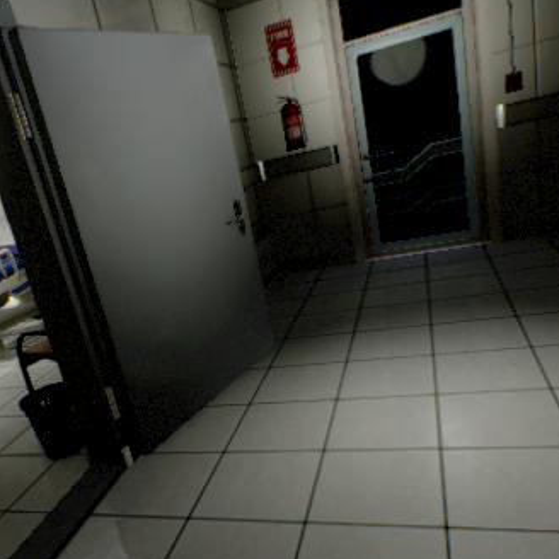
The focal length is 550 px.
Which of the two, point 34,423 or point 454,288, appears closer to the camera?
point 34,423

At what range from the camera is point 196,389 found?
3065 mm

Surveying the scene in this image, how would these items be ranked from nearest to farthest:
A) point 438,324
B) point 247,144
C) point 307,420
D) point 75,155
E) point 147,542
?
1. point 147,542
2. point 75,155
3. point 307,420
4. point 438,324
5. point 247,144

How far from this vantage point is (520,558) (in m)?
1.76

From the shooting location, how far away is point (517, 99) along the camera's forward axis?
5.20 metres

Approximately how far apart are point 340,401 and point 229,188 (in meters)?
1.48

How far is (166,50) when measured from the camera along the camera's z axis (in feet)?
9.92

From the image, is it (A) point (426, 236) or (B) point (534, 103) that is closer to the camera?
(B) point (534, 103)

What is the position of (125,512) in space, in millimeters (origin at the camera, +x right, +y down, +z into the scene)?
(-695, 1049, 2280)

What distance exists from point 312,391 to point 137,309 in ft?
3.71

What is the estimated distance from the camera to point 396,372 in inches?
126

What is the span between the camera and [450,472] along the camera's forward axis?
87.8 inches

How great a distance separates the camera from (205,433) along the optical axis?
2860mm

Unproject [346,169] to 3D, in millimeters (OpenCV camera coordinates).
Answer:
(604, -1031, 5598)

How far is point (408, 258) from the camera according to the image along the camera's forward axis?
18.4ft

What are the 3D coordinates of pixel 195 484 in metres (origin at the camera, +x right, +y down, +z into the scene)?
(-0.40, 0.96, 2.41)

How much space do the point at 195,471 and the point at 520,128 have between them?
4.27 m

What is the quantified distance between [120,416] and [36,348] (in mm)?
1217

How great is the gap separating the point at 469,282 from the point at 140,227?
282 centimetres

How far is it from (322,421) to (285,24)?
13.2ft

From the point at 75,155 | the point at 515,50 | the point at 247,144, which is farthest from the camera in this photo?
the point at 247,144

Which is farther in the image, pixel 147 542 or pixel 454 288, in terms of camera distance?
pixel 454 288

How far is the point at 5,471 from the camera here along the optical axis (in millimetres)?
2808
